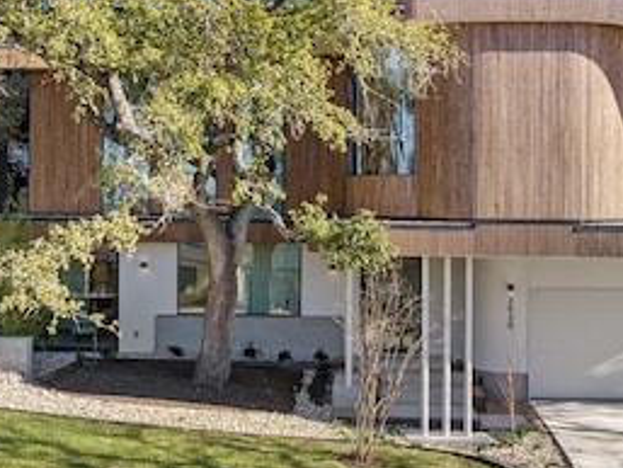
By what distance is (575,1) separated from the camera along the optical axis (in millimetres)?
12830

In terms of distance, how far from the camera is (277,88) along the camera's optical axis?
462 inches

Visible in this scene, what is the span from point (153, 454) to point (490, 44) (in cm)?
734

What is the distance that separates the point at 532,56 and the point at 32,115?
32.4 ft

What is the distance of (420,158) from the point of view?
44.9 feet

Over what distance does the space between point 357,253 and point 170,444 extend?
339 cm

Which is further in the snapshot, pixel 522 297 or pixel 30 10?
pixel 522 297

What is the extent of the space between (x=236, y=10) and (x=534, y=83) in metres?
4.48

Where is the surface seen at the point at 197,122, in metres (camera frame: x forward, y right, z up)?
(11.35, -1.44, 1.41)

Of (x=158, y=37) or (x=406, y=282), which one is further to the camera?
(x=406, y=282)

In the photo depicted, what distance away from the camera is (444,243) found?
41.4ft

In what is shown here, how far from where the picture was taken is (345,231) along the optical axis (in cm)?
1195

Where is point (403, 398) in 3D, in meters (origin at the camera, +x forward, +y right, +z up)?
(13.85, 1.41, -2.52)

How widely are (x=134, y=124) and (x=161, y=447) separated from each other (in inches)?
175

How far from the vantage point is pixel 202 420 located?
1236 centimetres

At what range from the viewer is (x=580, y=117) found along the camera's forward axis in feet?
42.7

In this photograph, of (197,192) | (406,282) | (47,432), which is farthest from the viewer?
(406,282)

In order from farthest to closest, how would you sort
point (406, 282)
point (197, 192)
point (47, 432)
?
point (406, 282) → point (197, 192) → point (47, 432)

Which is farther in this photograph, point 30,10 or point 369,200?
point 369,200

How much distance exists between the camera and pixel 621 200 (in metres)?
13.4

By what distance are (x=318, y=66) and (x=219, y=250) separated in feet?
11.3

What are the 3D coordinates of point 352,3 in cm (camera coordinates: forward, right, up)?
(1135, 52, 292)

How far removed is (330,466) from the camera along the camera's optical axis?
34.8 feet
